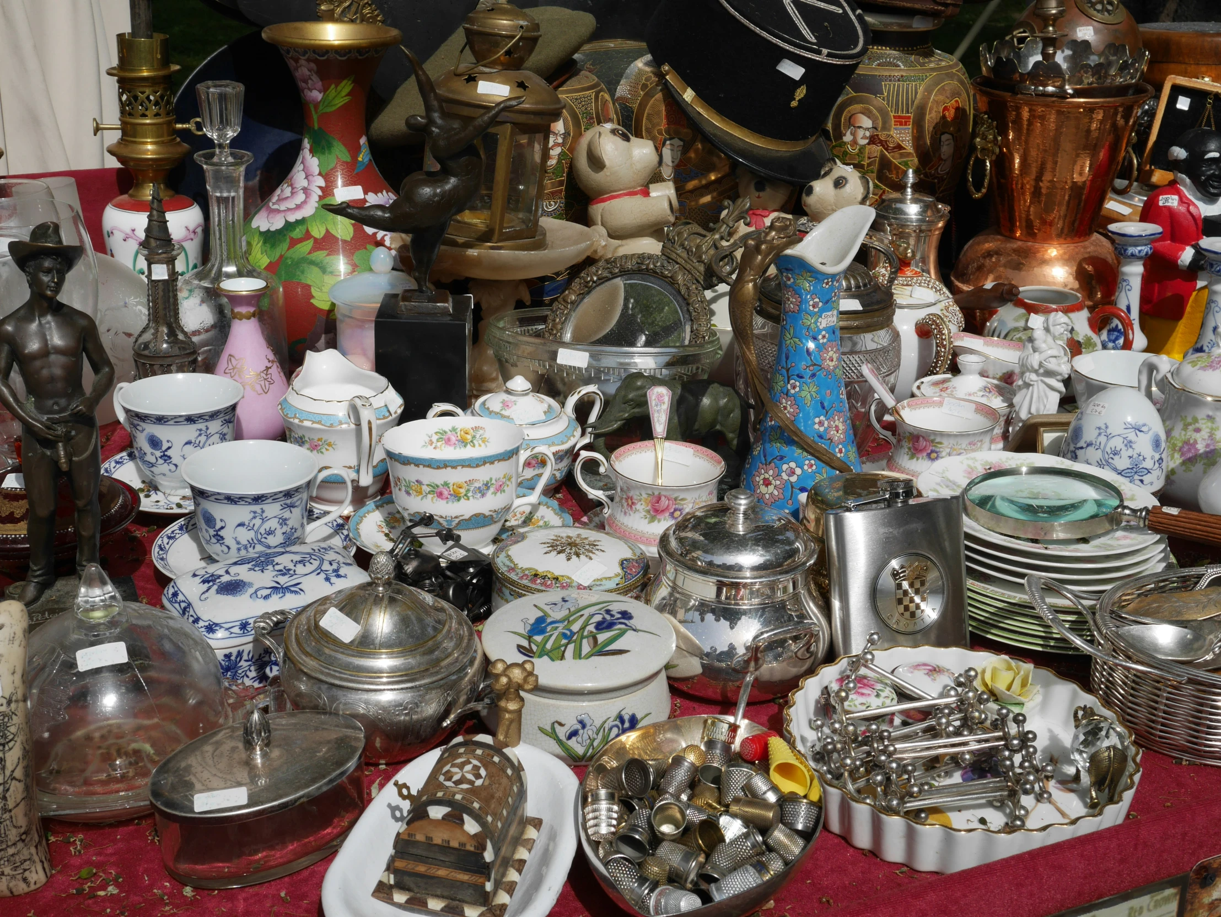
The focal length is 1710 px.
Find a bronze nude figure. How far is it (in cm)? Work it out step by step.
Location: (433, 187)
Opposite edges: (415, 285), (457, 116)
Size in pixels = sqrt((457 - 415)**2 + (285 - 116)**2) = 174 px
True size ~ 13.7 cm
Distance = focal length * true size / size in pixels = 1710 * 13.7 / 174 = 134.6 cm
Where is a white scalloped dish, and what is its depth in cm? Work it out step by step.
Location: (964, 822)
Opposite edges: (786, 736), (1133, 790)
Size in pixels = sqrt((1133 - 786)**2 + (790 - 736)**2) = 351 px
True size ~ 20.6 cm
Distance = focal length * true size / size in pixels = 1710 * 20.6 / 351 = 100.4 cm
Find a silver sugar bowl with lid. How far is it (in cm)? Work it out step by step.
Location: (378, 659)
Opposite edges: (257, 621), (476, 693)
Size in pixels = sqrt((476 - 257)**2 + (693 - 621)**2) = 231 px
True size ~ 13.8 cm
Distance = focal length * true size / size in pixels = 1710 * 13.8 / 231 = 102.2 cm
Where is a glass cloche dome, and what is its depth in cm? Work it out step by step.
Location: (115, 701)
Opposite edges: (76, 821), (144, 606)
Size in pixels = sqrt((144 - 76)**2 + (821 - 606)**2) = 225 px
True size ~ 13.3 cm
Distance = focal length * true size / size in pixels = 1710 * 13.3 / 225 = 101.1 cm
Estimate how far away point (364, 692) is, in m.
1.010
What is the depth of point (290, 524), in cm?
118.9
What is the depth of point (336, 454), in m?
1.283
